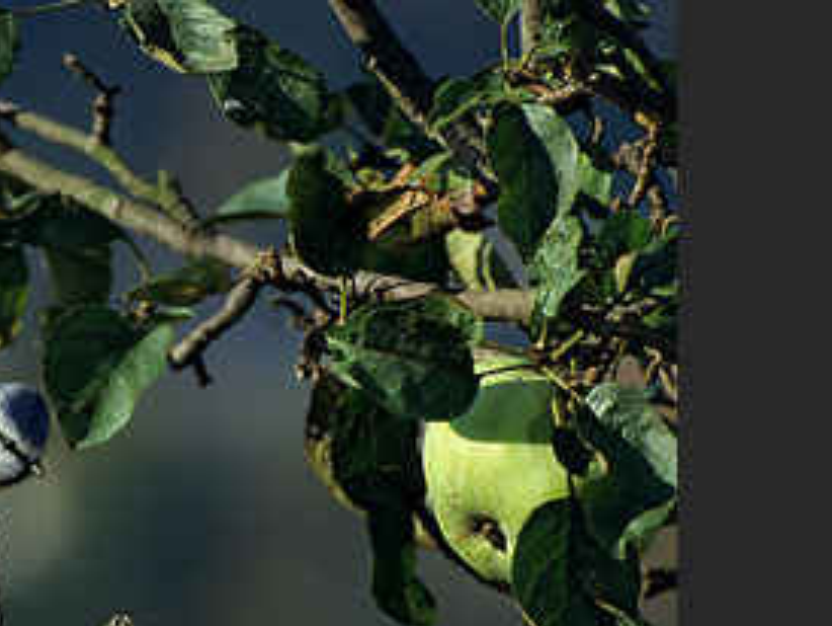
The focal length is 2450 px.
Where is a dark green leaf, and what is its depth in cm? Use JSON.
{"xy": [375, 487], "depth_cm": 78.5}
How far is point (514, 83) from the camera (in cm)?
72.6
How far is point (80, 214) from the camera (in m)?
0.83
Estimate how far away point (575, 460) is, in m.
0.71
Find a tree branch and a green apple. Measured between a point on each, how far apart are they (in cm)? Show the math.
Tree branch: pixel (217, 241), depth ~ 81.3 cm
Green apple: pixel (493, 466), depth ~ 72.6 cm
Difference in the image plane ~ 10.7 cm
Depth difference = 81.3 - 72.6 = 8.7 cm
Straight-line distance = sqrt(difference in the image plane**2 + depth difference**2) = sqrt(10.7**2 + 8.7**2) = 13.8 cm
